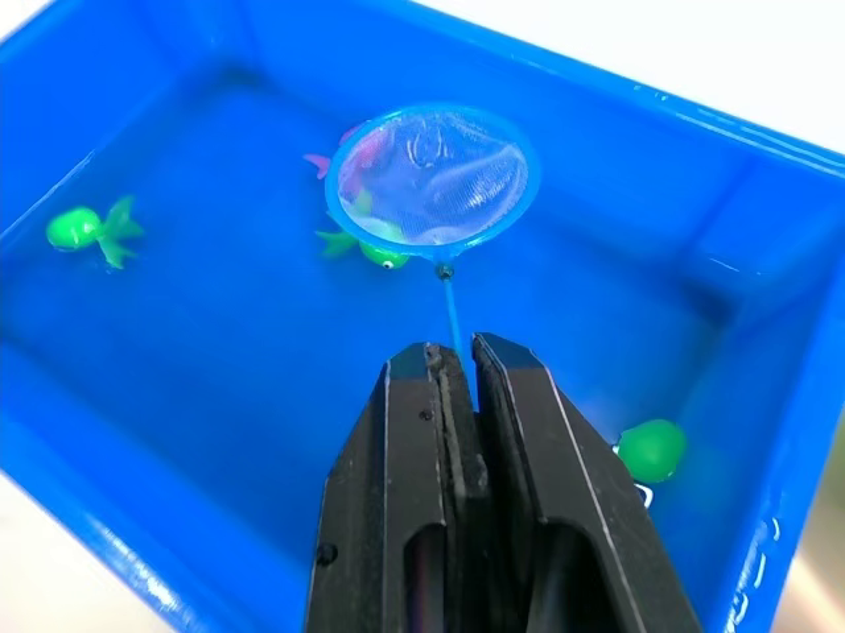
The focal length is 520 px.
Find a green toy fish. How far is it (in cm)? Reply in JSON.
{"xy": [71, 231], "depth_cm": 22.3}
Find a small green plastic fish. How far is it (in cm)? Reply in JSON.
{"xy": [652, 447], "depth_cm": 17.0}
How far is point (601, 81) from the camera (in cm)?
17.6
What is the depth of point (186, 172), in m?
0.25
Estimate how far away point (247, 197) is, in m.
0.24
